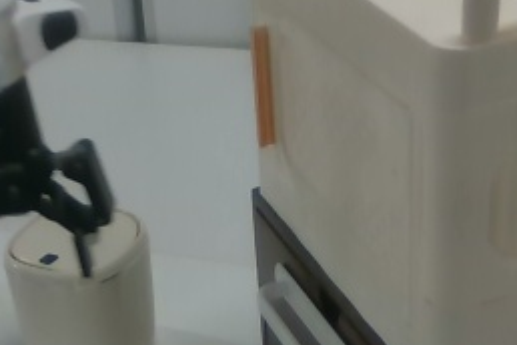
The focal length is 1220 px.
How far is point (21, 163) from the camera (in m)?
0.848
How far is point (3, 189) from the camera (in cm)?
86.2
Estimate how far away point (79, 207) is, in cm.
88.7
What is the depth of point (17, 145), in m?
0.822
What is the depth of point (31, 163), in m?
0.848
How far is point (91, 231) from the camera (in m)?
0.881
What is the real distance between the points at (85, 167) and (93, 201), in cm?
2.8
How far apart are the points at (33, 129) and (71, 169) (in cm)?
4.2
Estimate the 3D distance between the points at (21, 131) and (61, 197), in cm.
7.1
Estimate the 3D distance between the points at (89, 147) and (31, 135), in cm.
4.6
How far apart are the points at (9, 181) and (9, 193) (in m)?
0.009
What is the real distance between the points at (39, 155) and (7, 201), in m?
0.045
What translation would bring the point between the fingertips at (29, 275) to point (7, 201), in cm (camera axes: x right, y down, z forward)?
-1.3, -5.1, -5.2
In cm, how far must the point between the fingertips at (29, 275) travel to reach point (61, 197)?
7.6
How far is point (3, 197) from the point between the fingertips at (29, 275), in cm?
7.8
